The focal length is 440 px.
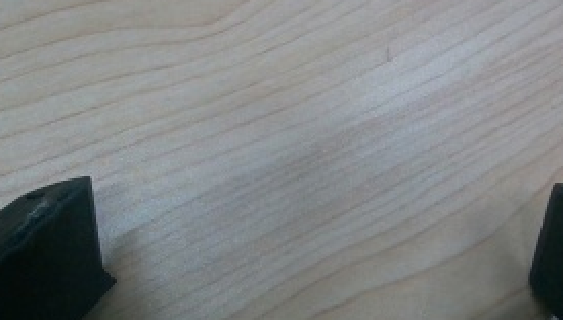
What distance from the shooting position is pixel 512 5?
132 millimetres

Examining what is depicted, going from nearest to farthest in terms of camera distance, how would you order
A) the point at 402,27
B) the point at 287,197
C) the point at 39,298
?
the point at 39,298
the point at 287,197
the point at 402,27

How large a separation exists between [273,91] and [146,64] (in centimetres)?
3.5

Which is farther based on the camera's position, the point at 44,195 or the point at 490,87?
the point at 490,87

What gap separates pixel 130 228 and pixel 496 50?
4.19 inches

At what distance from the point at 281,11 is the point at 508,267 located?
0.088m

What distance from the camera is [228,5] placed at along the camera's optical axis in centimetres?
12.9

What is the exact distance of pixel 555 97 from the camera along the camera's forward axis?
0.117 metres

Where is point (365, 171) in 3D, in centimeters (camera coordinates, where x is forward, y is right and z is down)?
(10.5, 2.0, 0.3)

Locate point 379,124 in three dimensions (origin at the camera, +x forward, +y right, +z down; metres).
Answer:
(0.111, 0.024, -0.009)

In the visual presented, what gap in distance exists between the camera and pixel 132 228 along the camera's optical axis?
97 mm

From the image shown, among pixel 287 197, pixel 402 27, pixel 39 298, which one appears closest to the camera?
pixel 39 298

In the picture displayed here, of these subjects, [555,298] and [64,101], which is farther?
[64,101]

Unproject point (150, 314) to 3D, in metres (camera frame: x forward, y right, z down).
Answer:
(0.089, -0.027, 0.032)

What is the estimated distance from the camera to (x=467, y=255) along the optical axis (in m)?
0.096

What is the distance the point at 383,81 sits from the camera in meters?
0.118

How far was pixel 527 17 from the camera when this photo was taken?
0.425ft

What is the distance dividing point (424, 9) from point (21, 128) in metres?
0.113

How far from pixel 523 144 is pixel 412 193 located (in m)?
0.032

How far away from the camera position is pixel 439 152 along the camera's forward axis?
4.26 inches

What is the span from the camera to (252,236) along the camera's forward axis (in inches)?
3.82
